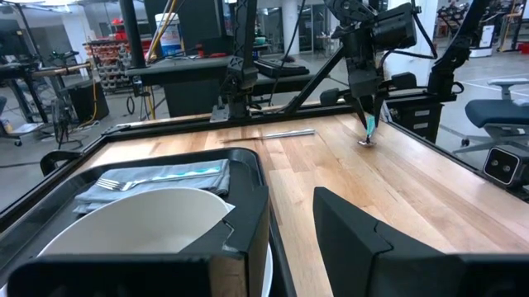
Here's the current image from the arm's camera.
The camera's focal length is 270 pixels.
Are the gripper fingertips closer than 60 cm to the cloth seen at (208, 173)? Yes or no?
yes
What two moves in the plane at right angles to the fingers would put the TCP in line with the tray seen at (25, 239)?
33.7 cm to the left and 17.9 cm down
Project the fingertip-to-tray seen at (25, 239) vector onto the approach axis: how long is it?
approximately 19.8 cm
